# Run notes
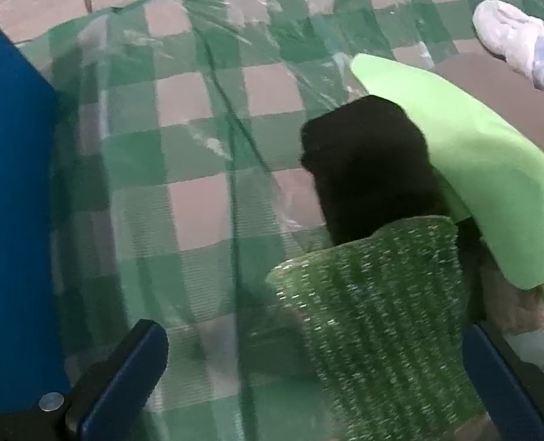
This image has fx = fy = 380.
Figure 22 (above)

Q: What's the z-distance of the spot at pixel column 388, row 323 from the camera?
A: 144 millimetres
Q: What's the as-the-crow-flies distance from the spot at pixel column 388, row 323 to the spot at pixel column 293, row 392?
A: 54 millimetres
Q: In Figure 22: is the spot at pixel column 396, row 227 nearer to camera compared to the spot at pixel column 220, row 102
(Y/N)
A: Y
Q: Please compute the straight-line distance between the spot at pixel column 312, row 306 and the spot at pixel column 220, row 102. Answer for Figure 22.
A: 122 millimetres
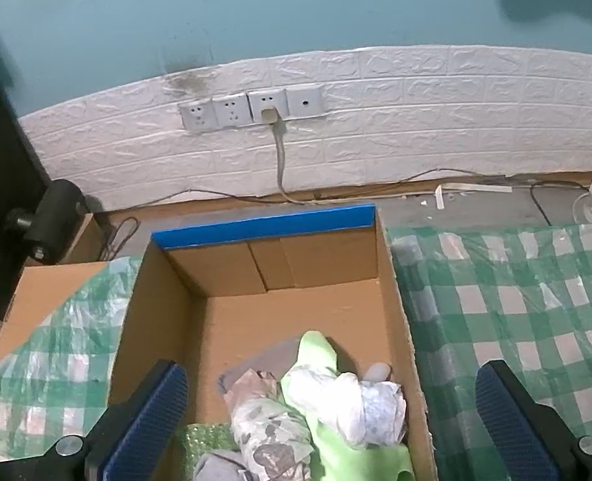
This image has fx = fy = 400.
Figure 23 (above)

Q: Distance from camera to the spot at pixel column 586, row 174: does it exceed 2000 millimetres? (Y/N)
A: N
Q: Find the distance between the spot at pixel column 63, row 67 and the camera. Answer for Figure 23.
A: 782 millimetres
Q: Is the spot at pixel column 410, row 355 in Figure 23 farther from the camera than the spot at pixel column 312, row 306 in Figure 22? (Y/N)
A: Y
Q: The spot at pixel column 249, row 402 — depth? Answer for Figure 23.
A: 293 millimetres
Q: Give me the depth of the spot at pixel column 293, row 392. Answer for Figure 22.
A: 156 millimetres
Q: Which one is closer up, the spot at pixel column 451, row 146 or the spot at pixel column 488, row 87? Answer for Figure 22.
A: the spot at pixel column 451, row 146
